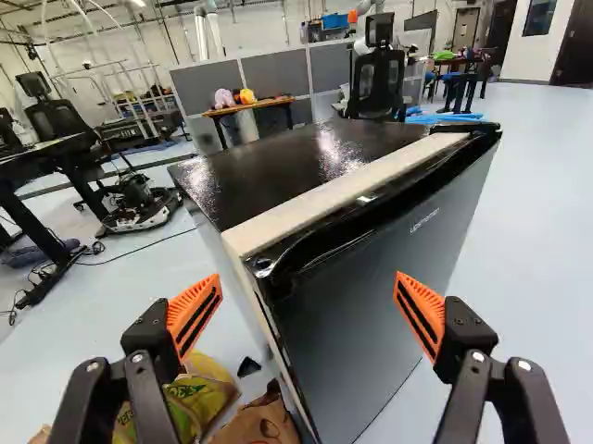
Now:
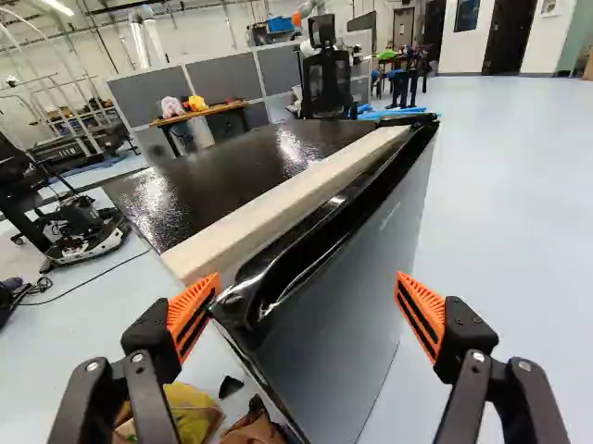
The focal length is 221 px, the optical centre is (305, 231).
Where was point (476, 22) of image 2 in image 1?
[549, 27]
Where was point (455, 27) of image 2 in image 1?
[524, 31]
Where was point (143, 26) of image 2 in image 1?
[205, 19]
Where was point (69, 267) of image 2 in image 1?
[121, 236]
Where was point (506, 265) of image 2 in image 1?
[553, 295]
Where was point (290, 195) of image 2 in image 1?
[341, 192]
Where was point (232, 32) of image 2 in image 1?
[286, 28]
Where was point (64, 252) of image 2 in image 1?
[118, 221]
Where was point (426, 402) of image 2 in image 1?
hidden
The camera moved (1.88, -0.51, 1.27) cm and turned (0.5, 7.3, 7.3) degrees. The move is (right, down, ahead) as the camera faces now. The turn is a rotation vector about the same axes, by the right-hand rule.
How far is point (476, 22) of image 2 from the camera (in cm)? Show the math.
In image 1: (549, 27)
Lens distortion: too large to triangulate
Depth by eye ≈ 506.8 cm
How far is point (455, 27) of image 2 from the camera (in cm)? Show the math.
In image 1: (524, 31)
Lens distortion: too large to triangulate
Depth by eye ≈ 551.2 cm
